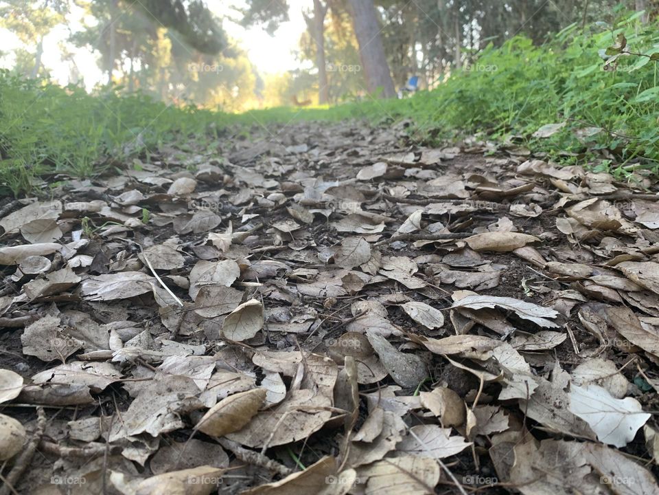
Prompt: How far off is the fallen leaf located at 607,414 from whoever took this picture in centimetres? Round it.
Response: 28

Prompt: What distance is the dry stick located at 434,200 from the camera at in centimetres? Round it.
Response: 54

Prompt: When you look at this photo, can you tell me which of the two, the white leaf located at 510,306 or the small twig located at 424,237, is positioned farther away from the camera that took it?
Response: small twig

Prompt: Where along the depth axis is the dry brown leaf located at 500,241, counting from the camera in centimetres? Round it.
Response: 43

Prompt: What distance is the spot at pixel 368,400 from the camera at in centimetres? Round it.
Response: 30

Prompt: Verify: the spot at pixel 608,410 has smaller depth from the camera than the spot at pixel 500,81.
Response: yes

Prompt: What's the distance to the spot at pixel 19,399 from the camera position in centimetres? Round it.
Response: 29

